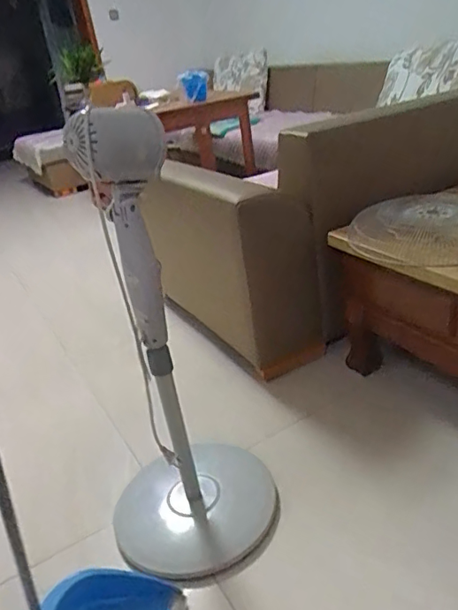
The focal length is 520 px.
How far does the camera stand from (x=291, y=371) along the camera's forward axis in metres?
1.95

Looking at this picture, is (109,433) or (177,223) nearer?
(109,433)

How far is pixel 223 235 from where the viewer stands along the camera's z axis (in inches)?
62.78

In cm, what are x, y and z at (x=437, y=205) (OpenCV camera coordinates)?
(57.8, -27.8, 142.9)

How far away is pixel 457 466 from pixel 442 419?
0.563 feet

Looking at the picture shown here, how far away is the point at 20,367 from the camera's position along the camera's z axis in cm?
180.7

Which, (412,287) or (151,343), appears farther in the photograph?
(412,287)

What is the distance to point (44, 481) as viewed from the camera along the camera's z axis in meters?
1.43

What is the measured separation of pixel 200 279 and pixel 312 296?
402mm

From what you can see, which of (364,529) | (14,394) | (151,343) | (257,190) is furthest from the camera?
(14,394)

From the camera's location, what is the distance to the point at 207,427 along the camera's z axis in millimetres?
1575

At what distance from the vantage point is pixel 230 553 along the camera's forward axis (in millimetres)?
1157

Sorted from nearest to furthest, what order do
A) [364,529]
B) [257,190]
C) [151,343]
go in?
[151,343] → [364,529] → [257,190]

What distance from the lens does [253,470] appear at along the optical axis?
4.535ft

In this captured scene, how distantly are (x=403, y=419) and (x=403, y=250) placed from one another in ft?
1.80

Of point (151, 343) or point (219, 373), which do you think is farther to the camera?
point (219, 373)

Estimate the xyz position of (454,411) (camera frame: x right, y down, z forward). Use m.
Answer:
(0.645, 0.307, 1.466)

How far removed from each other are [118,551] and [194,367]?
27.59 inches

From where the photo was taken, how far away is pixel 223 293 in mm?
1780

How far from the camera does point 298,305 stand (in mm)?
1867

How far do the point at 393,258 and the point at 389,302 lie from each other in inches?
6.73

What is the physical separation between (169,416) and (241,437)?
17.88 inches

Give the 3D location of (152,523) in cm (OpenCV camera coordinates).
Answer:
(-18.9, 54.0, 129.3)
